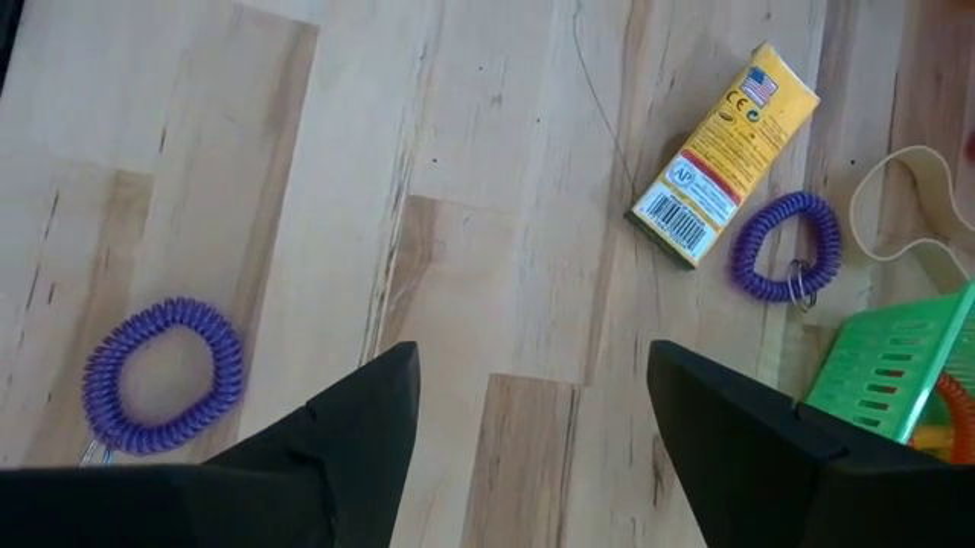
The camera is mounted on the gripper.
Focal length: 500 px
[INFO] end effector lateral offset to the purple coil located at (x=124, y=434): Left 135 millimetres.
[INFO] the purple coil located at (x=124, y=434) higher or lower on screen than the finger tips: Lower.
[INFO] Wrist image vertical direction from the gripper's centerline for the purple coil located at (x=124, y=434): Down.
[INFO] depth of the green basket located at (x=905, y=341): 189 millimetres.
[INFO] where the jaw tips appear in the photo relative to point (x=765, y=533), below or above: Above.
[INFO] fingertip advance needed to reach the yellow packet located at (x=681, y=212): 102 millimetres.
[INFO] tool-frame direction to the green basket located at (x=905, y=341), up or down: Down.
